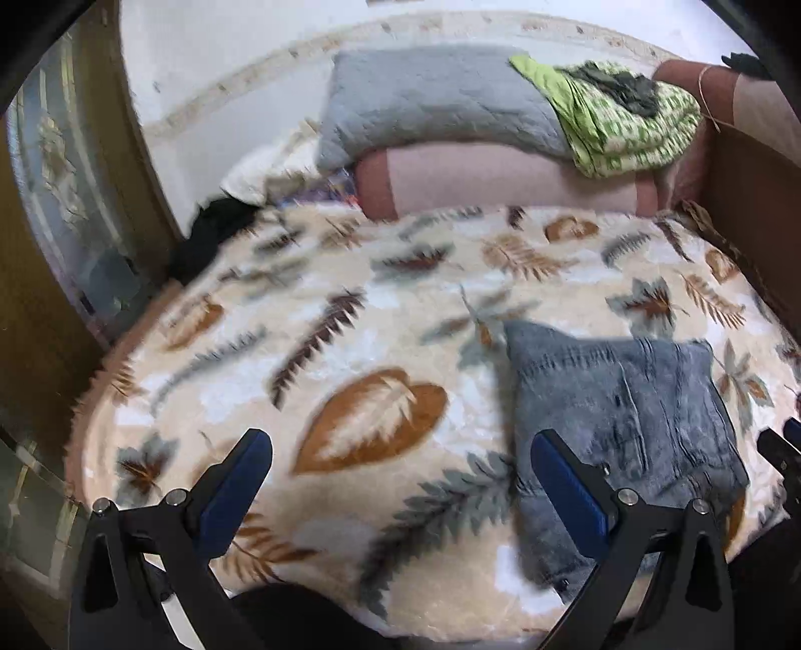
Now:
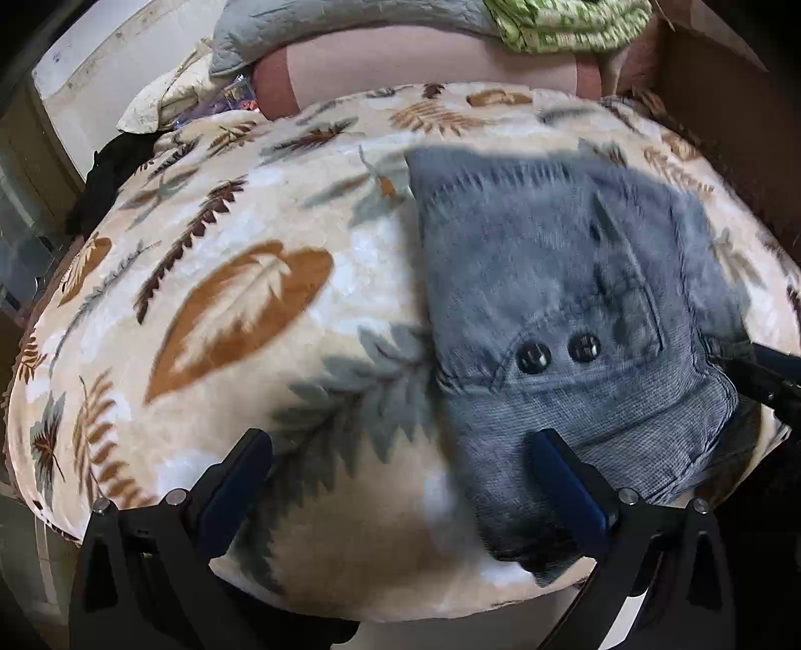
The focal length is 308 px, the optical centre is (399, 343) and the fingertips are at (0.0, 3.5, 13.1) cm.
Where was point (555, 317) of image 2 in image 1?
[586, 453]
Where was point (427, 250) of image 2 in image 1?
[519, 410]
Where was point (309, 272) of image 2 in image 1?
[430, 404]
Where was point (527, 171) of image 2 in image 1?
[584, 355]
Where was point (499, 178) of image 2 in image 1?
[566, 362]
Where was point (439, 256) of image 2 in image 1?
[526, 416]
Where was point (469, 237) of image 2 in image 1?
[545, 405]
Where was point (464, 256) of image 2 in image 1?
[540, 418]
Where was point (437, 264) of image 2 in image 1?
[524, 422]
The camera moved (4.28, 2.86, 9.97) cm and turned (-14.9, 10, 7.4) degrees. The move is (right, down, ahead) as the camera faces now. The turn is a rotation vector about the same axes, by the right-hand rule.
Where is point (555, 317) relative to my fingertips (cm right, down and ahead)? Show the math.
Same point in image 1: (586, 453)
Lens distortion: too large to triangulate
Depth ~ 11.9 cm
Right of the camera ~ 6.7 cm
Down from the camera ~ -1.1 cm
Offset = (right, down, depth) - fingertips = (6.7, -1.1, 11.9) - (0.0, 3.5, 13.1) = (6.7, -4.6, -1.2) cm
Between the fingers? no
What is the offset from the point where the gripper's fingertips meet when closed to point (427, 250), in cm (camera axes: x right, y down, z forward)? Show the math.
Same point in image 1: (519, 410)
Lens distortion: too large to triangulate
Depth ~ 15.0 cm
Right of the camera ~ 1.4 cm
Down from the camera ~ -4.7 cm
Offset = (right, down, depth) - fingertips = (1.4, -4.7, 15.0) - (0.0, 3.5, 13.1) = (1.4, -8.2, 1.9) cm
Between the fingers? no
